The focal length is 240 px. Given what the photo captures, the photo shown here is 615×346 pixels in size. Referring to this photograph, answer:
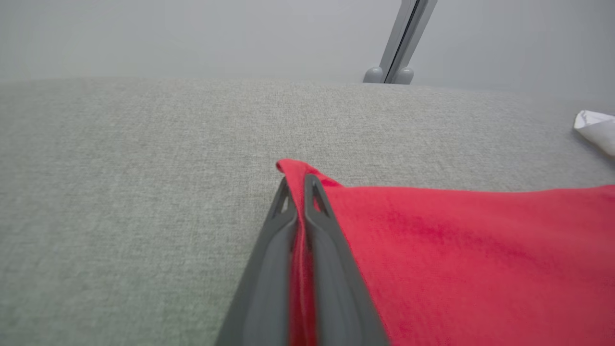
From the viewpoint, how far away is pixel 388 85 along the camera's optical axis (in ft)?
0.797

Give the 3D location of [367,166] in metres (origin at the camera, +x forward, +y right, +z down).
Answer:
(0.158, 0.040, 0.001)

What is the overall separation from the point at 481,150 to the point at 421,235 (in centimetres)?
10.6

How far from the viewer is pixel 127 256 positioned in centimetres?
10.7

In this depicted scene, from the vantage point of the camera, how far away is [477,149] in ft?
0.590

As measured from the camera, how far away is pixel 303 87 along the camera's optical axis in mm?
222

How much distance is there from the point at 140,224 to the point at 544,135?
0.310m

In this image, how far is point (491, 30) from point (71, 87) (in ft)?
2.203

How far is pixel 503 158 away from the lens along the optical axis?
0.175 meters

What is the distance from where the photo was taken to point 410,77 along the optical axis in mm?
531

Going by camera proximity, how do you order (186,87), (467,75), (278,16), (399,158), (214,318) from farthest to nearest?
(467,75) > (278,16) > (186,87) > (399,158) > (214,318)

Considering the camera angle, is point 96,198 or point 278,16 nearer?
point 96,198

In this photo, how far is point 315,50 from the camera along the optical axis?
1.526 feet

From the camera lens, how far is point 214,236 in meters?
0.117

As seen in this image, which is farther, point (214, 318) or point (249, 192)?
point (249, 192)

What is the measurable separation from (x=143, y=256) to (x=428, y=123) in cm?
21.4

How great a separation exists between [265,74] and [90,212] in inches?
16.90

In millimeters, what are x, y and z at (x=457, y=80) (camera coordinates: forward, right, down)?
(549, 354, -200)

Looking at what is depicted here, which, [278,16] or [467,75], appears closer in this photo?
[278,16]

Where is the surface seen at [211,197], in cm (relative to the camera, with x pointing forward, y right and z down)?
(13.2, -5.3, 1.8)

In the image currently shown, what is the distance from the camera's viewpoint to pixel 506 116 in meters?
0.218

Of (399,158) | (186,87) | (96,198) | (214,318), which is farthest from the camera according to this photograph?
(186,87)

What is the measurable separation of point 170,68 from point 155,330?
50.8cm
